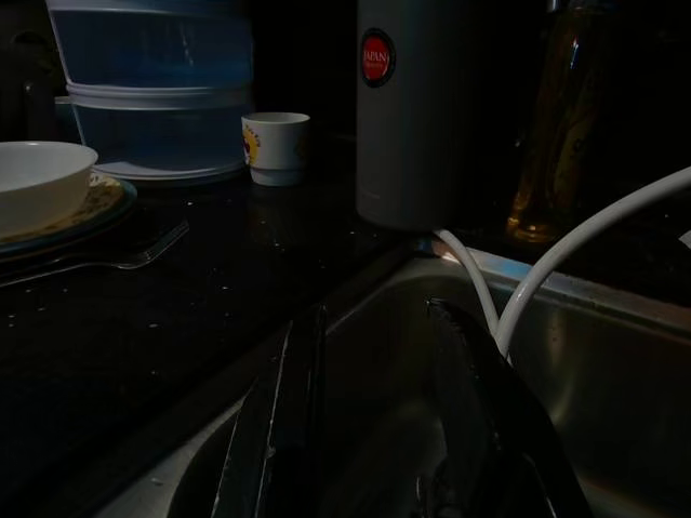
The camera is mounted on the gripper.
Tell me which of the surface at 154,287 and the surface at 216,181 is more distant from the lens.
the surface at 216,181
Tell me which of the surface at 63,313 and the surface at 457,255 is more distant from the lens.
the surface at 457,255
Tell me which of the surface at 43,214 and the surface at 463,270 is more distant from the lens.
the surface at 463,270
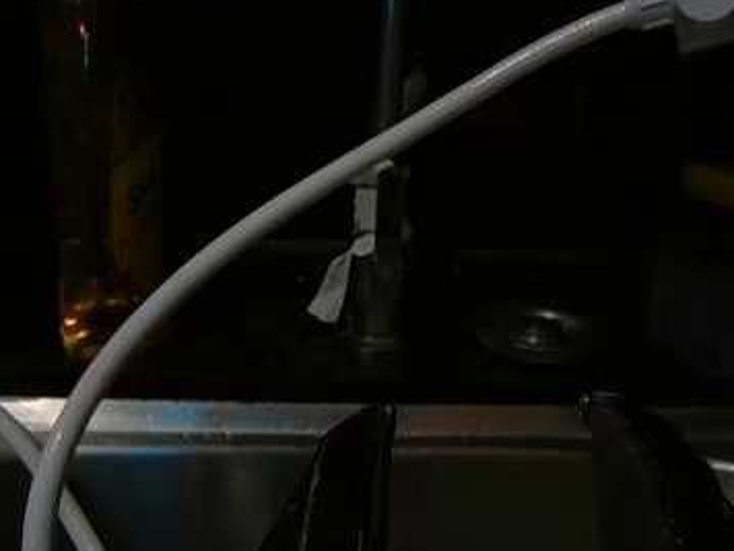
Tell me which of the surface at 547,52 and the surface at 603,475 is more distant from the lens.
the surface at 547,52
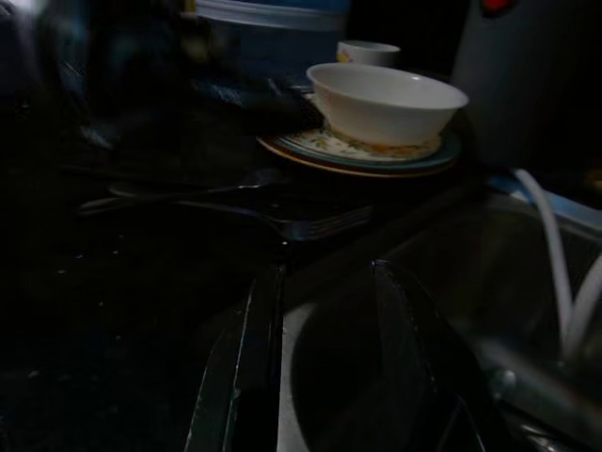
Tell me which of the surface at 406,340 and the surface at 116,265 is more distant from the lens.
the surface at 116,265
